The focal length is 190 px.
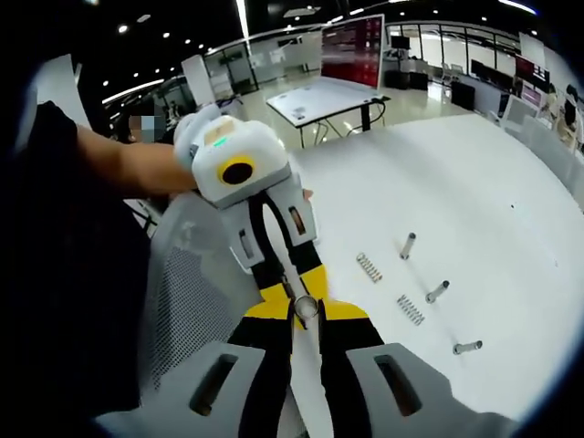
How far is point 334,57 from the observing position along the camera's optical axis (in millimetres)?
489

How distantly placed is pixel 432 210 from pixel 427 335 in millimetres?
239

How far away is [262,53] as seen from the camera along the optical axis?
3792mm

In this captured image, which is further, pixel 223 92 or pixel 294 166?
pixel 223 92

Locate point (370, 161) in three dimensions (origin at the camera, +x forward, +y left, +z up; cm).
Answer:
(47.2, -18.3, 14.3)

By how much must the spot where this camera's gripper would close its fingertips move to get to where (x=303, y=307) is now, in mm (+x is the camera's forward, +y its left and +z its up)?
(-7, 2, 1)

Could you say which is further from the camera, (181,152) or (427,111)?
(427,111)

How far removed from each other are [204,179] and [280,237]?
25.3 cm

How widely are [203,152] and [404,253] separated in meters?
0.29

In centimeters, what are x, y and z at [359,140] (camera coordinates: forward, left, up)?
(55.9, -18.5, 23.8)

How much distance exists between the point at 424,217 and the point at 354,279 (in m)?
0.19

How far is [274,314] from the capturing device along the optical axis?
89 mm

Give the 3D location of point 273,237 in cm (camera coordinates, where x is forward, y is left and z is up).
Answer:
(37.0, 5.1, -4.2)

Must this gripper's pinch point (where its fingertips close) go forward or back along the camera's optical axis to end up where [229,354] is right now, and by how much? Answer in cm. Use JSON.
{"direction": "back", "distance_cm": 7.4}

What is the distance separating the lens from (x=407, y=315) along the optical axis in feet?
0.71

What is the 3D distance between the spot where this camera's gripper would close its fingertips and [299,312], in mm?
10

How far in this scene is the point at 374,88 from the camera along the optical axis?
1.303 feet

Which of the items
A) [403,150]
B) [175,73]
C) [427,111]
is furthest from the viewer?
[175,73]

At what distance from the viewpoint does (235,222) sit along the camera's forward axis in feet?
0.55

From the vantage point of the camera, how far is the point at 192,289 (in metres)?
0.22

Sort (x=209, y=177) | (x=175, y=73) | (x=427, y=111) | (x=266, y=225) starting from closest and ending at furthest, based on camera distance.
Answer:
(x=209, y=177), (x=266, y=225), (x=427, y=111), (x=175, y=73)

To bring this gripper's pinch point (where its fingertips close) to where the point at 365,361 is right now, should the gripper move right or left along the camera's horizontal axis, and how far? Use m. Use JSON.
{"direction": "right", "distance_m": 0.018}

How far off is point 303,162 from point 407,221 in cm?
32.1

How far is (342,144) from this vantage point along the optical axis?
0.56 m

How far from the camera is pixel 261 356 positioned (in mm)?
53

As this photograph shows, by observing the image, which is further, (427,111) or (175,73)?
(175,73)

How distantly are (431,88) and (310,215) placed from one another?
6.04 m
